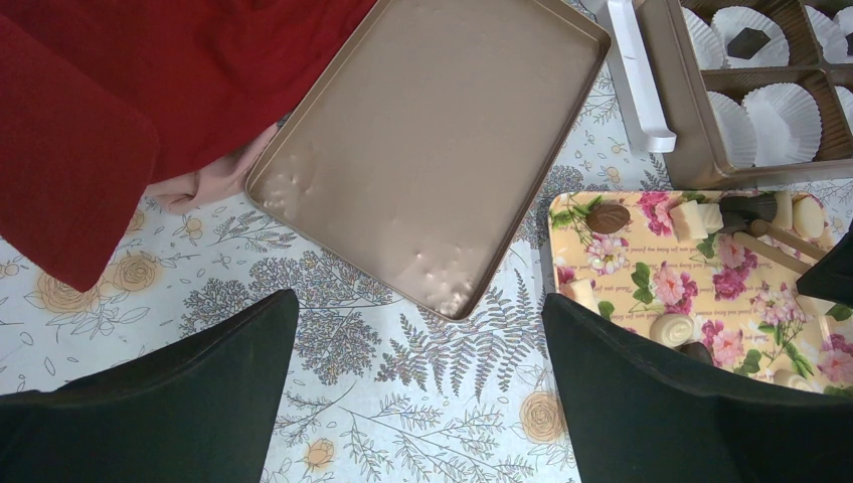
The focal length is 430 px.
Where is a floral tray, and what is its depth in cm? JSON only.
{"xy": [703, 279], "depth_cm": 39.0}
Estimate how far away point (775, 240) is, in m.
0.417
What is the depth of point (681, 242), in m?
0.394
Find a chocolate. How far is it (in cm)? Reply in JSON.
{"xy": [609, 216], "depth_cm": 37.5}
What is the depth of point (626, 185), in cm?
40.1
